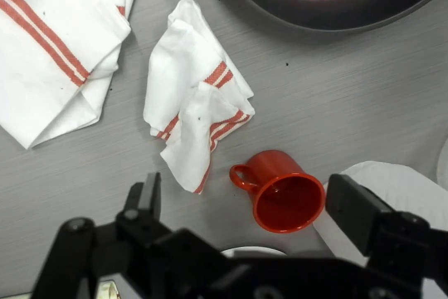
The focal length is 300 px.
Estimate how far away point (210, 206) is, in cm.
46.8
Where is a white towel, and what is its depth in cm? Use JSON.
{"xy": [198, 108], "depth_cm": 32.6}
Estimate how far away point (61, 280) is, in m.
0.082
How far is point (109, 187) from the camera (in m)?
0.445
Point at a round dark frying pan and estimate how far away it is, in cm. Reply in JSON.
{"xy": [318, 15], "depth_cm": 33.5}
